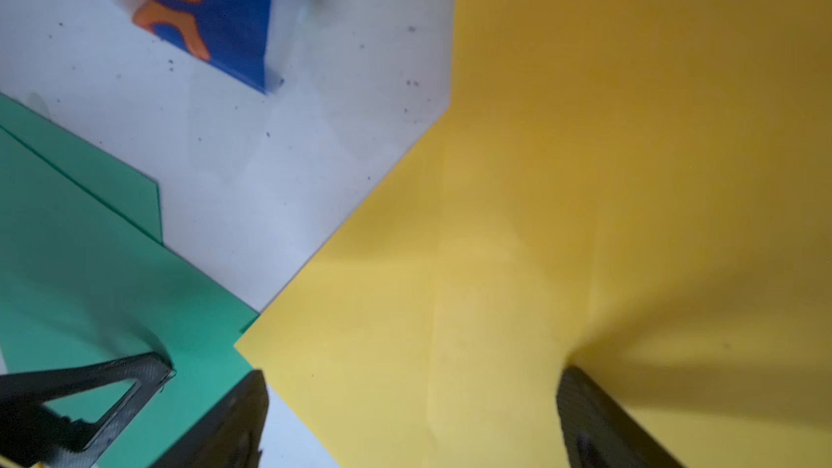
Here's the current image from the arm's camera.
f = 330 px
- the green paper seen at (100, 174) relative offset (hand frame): left by 15.5 cm, then up by 2.3 cm, then forward by 8.6 cm
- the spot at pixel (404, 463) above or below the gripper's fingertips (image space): below
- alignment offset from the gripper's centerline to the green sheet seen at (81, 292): left by 21.0 cm, then down by 5.7 cm
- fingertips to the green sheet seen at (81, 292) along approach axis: 9.6 cm
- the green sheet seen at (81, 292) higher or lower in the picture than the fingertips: higher
